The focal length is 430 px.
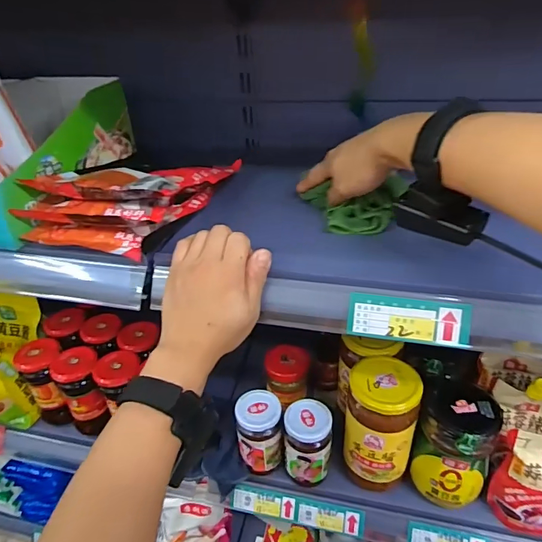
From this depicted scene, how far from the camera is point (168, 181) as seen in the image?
0.450 metres

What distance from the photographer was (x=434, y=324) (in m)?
0.358

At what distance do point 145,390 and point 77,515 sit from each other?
0.089 meters

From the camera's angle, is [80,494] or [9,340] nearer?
[80,494]

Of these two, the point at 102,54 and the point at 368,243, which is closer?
the point at 368,243

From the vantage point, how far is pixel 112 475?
0.288 metres

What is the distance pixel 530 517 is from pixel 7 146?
0.713 metres

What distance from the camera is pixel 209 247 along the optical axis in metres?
0.383

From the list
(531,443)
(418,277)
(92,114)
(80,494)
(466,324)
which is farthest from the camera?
(92,114)

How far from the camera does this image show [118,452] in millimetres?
299

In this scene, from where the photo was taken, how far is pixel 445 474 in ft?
1.671

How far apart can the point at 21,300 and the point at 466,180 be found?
2.260 feet

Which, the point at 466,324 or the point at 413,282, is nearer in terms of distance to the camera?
the point at 466,324

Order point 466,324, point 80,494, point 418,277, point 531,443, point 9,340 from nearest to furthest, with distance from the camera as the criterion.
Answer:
point 80,494, point 466,324, point 418,277, point 531,443, point 9,340

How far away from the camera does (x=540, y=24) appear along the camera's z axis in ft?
2.243

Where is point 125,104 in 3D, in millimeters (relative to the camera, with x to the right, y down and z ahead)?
(-202, -232, 596)

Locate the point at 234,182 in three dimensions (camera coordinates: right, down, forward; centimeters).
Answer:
(-4.7, -11.3, 55.2)

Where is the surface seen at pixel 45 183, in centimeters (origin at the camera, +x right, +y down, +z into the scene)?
(-22.8, -8.8, 43.5)

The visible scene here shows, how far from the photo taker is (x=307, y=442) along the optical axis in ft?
1.740

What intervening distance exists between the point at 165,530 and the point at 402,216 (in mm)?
712

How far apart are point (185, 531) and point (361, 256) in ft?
2.035

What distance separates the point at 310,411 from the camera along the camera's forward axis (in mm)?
547

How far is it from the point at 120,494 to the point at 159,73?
0.524 meters
